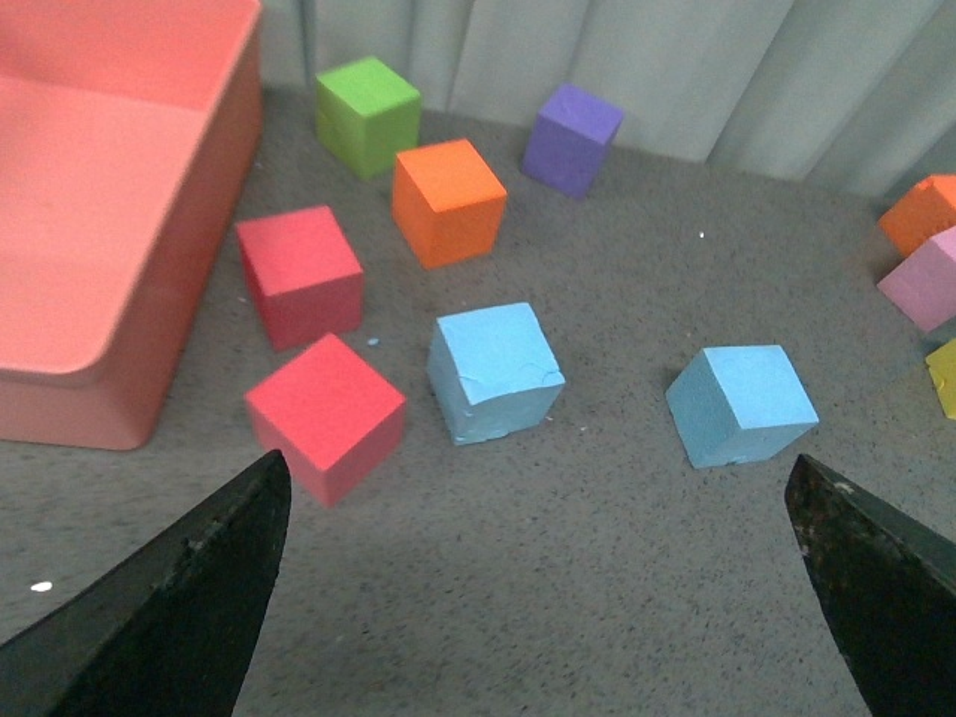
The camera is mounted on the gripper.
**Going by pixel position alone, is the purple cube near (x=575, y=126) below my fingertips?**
No.

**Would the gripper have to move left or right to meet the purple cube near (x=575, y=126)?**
My answer: right.

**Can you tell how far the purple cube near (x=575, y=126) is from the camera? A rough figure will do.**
It's 489 millimeters away.

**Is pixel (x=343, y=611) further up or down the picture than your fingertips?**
Pixel (x=343, y=611) is further down in the picture.

